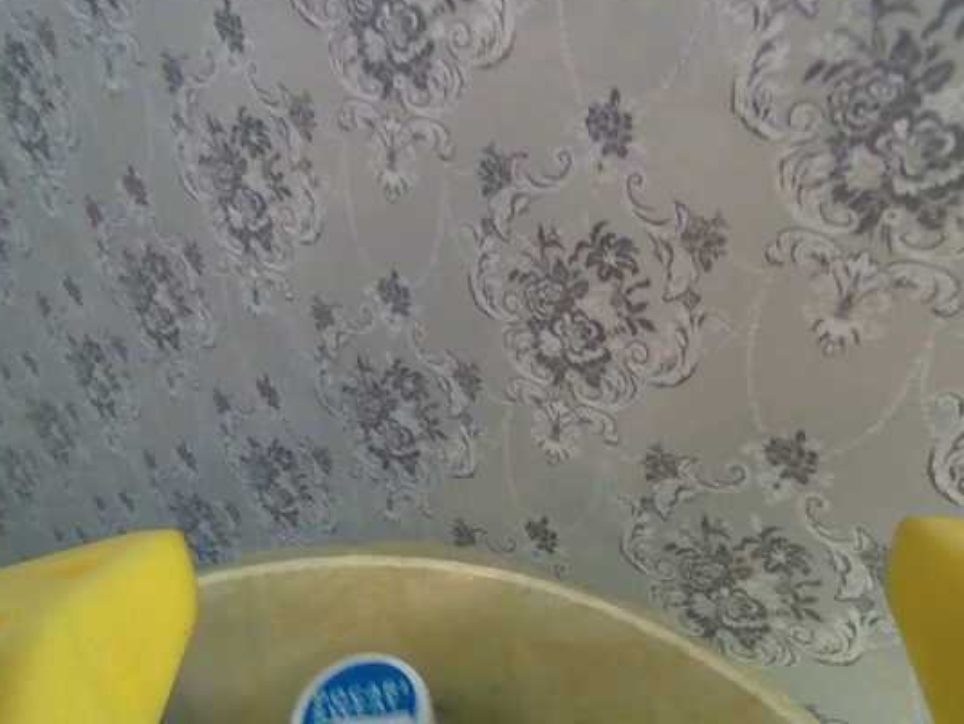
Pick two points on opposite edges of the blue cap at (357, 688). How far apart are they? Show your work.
Real size ~ 2.8 cm
Endpoints: (305, 688), (426, 688)
Apparent size = 426 - 305 = 121 px
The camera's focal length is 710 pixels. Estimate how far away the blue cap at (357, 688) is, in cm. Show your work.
Distance from the camera = focal length * real size / apparent size = 710 * 2.8 / 121 = 16.4 cm
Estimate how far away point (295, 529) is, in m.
0.29
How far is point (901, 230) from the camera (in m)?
0.13
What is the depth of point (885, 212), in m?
0.13
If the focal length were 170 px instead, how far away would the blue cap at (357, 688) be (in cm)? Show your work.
Distance from the camera = focal length * real size / apparent size = 170 * 2.8 / 121 = 3.9 cm
